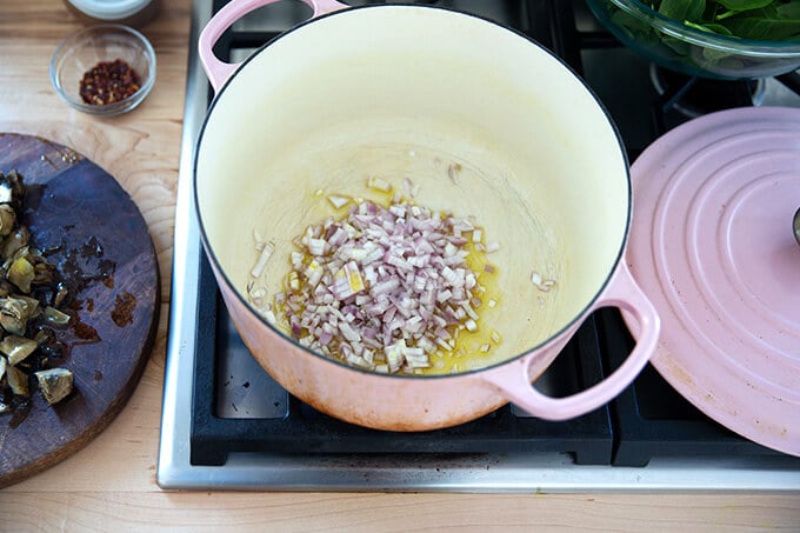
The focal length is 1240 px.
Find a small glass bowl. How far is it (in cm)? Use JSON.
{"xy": [97, 53], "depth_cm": 98.1}
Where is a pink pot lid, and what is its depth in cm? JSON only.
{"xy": [725, 266], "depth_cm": 84.0}
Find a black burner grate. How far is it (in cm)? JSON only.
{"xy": [371, 440], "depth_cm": 81.0}
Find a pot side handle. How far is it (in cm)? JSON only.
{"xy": [599, 391], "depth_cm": 70.1}
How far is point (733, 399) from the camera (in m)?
0.81
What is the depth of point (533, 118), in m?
0.87
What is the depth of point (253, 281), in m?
0.87
